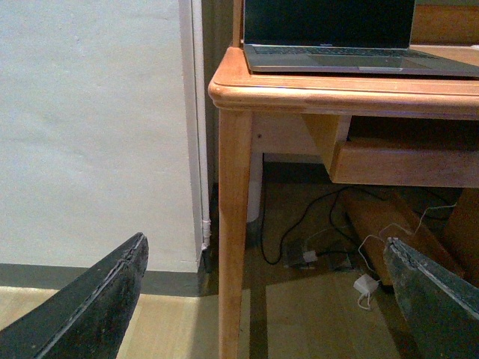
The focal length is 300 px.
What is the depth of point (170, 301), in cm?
92.3
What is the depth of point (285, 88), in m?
0.312
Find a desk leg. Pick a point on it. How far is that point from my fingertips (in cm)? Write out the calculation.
Where the fingertips would meet: at (265, 246), depth ≈ 10.2 cm
Desk leg: at (235, 123), depth ≈ 33.4 cm
Forward = object depth - fingertip depth = 33.4 - 10.2 = 23.2 cm
Right of the fingertips ≈ -1.3 cm
Down from the fingertips ≈ -8.9 cm
Distance = √(forward² + right² + down²) = √(23.2² + (-1.3)² + (-8.9)²) = 24.9 cm
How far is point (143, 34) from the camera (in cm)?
57.2
